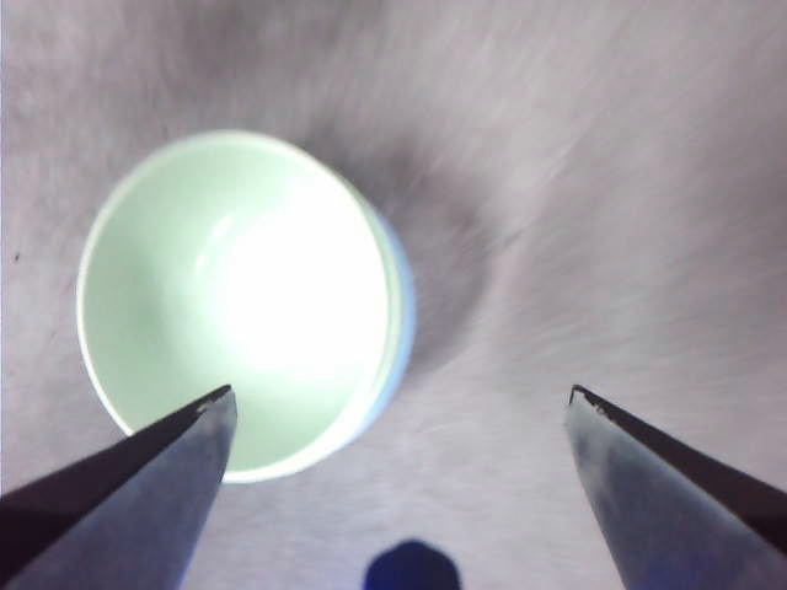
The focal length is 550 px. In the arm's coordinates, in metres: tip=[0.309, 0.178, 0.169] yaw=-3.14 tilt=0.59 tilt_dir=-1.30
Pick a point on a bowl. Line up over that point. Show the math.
Bowl: pixel (239, 267)
Where the gripper would land: (453, 403)
Error right in the image ≈ -0.109 m
Error up in the image ≈ 0.068 m
Image right, in the arm's axes = (cos(yaw), sin(yaw)) = (cos(-3.14), sin(-3.14)) = (-1.000, -0.002)
Image up, in the arm's axes = (-sin(yaw), cos(yaw)) = (0.002, -1.000)
Move = error right * image right + error up * image up = -0.109 * (-1.000, -0.002) + 0.068 * (0.002, -1.000) = (0.109, -0.068) m
Goal = tip + move = (0.309, 0.178) + (0.109, -0.068) = (0.418, 0.110) m
Length of the move = sqrt(0.109^2 + (-0.068)^2) = 0.128 m
Lined up before the move (within 0.02 m)? 0.128 >= 0.02, so no
